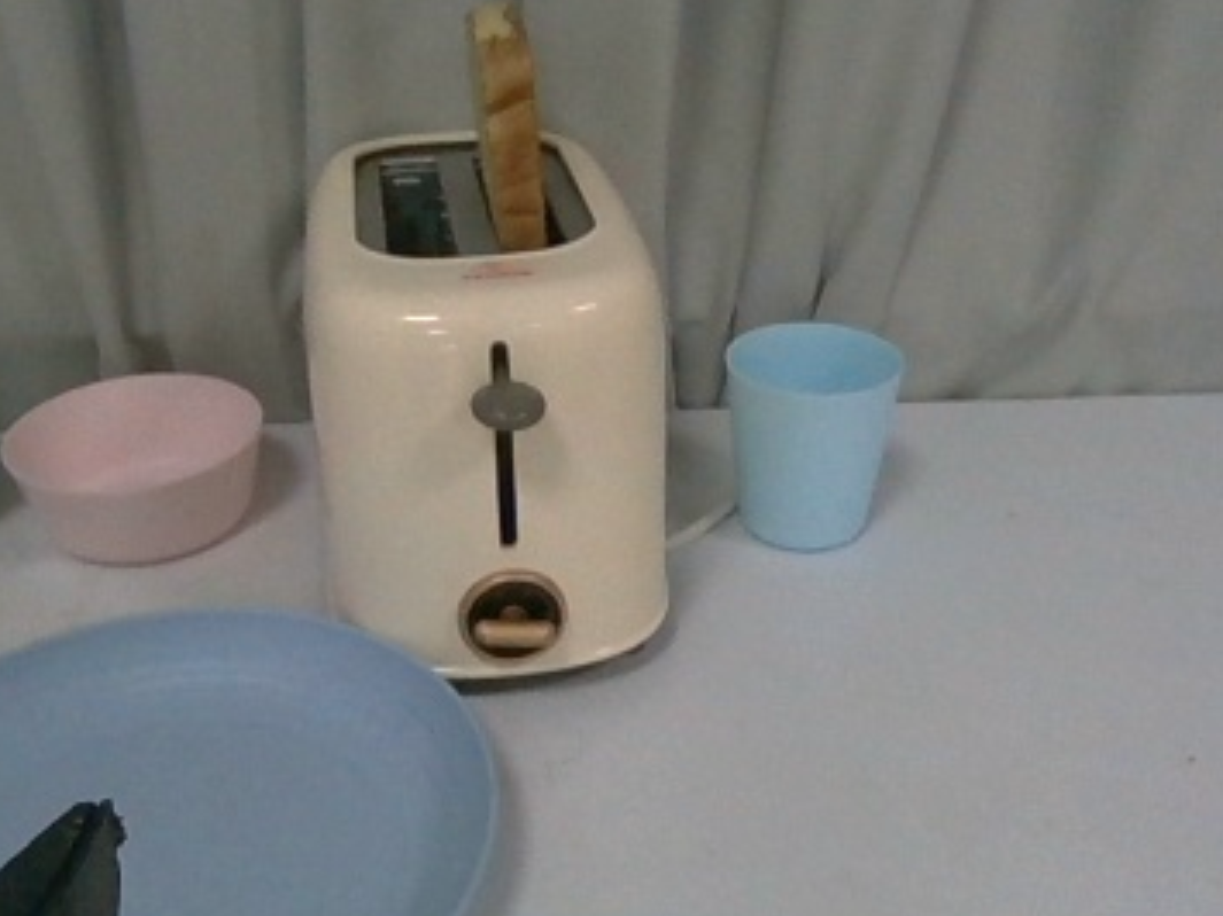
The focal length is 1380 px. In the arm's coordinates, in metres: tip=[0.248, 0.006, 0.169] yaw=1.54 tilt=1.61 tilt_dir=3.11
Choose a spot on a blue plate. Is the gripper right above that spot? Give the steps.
Blue plate: pixel (153, 852)
Where the gripper would land: below the picture
Error right in the picture: about -0.138 m
Error up in the picture: about 0.274 m
Picture right, in the arm's axes = (cos(yaw), sin(yaw)) = (cos(1.54), sin(1.54)) = (0.031, 1.000)
Picture up, in the arm's axes = (-sin(yaw), cos(yaw)) = (-1.000, 0.031)
Move = error right * picture right + error up * picture up = -0.138 * (0.031, 1.000) + 0.274 * (-1.000, 0.031) = (-0.278, -0.130) m
New position = tip + move = (0.248, 0.006) + (-0.278, -0.130) = (-0.030, -0.124) m
Length of the move = sqrt((-0.278)^2 + (-0.130)^2) = 0.307 m
Lined up (within 0.02 m)? 0.307 >= 0.02, so no
